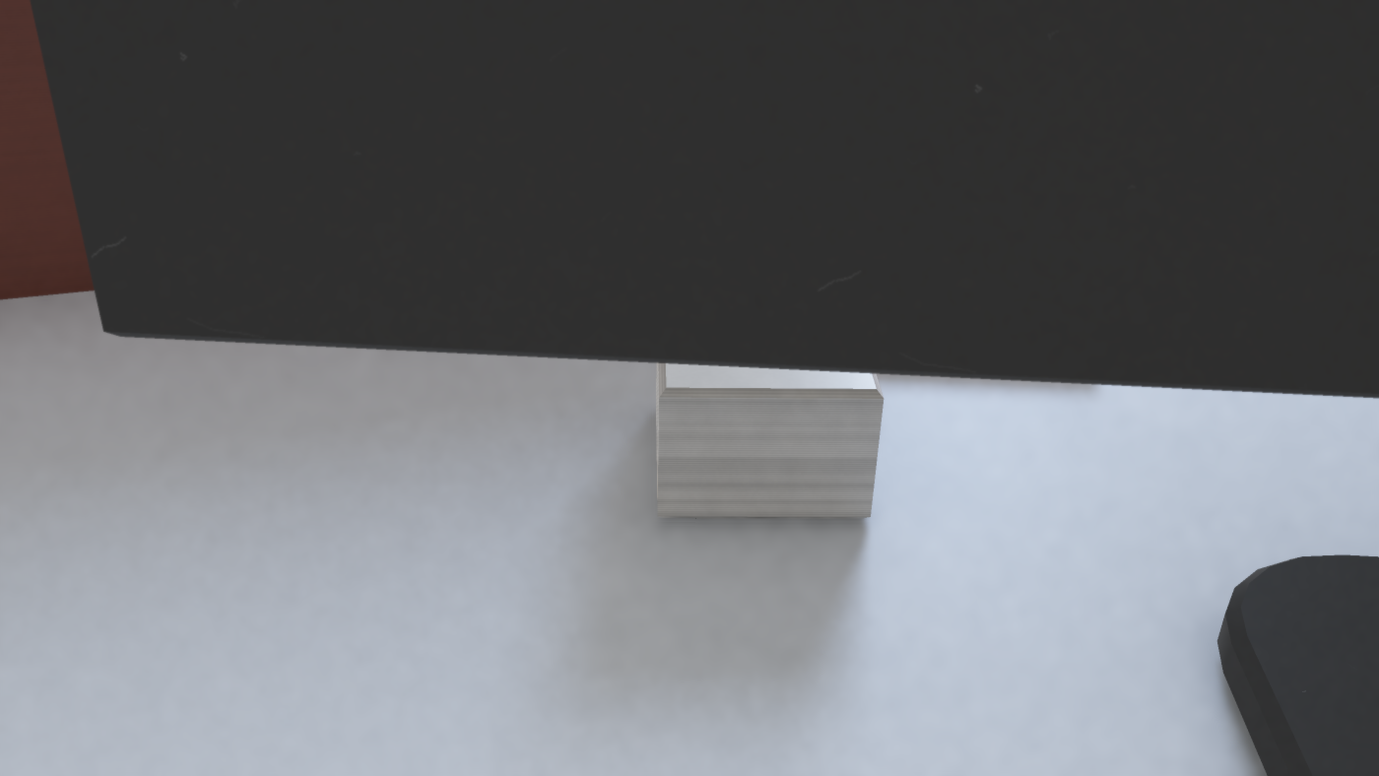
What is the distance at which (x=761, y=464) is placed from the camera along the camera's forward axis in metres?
0.25

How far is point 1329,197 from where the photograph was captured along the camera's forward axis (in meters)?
0.11

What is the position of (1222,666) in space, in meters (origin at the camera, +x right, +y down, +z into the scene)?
(0.087, 0.046, 0.216)

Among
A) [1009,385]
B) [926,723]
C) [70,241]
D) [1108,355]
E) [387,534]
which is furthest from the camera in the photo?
[70,241]

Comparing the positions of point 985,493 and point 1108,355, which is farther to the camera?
point 985,493

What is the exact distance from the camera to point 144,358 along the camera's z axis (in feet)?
0.99

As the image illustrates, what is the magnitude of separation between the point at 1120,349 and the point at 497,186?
5.6 centimetres

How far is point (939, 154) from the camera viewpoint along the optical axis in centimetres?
10.9

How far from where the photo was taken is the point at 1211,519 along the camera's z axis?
0.843ft

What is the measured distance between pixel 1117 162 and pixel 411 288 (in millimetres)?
62

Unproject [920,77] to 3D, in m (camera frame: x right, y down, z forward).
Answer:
(0.019, -0.025, 0.106)

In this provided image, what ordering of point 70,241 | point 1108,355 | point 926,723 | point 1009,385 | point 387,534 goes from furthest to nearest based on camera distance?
point 70,241, point 1009,385, point 387,534, point 926,723, point 1108,355

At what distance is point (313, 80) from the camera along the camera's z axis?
0.11 metres

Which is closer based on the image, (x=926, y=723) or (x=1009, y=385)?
(x=926, y=723)

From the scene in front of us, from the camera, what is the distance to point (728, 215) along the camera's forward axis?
113mm

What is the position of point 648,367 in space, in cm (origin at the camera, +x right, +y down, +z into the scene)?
(-0.9, -0.5, 30.4)

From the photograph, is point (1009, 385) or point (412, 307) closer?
point (412, 307)

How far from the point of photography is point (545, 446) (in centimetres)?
27.4

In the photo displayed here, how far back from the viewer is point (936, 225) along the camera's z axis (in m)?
0.11

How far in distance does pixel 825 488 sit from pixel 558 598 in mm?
55

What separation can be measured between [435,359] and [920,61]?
215 millimetres

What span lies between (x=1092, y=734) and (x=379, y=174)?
5.81 inches

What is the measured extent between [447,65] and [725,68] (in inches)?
0.89
